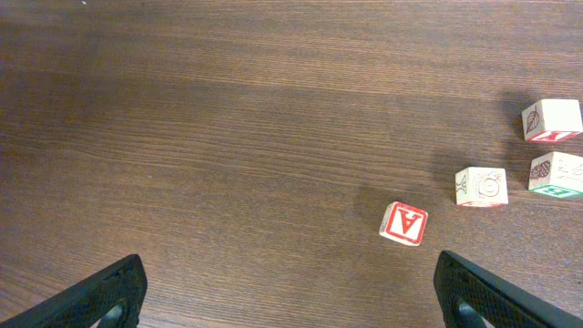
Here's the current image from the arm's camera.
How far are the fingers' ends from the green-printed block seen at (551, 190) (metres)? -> Approximately 0.289 metres
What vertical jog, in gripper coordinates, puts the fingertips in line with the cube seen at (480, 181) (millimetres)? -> Down: 54 millimetres
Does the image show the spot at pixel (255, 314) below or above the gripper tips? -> Below
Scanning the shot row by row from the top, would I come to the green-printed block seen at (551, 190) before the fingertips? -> Yes
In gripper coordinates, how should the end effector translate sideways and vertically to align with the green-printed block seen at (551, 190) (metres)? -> Right: 0.234 metres, down: 0.064 metres
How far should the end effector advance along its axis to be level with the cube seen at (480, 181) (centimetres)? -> Approximately 15.5 centimetres
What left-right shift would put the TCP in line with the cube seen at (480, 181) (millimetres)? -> Right: 166 millimetres
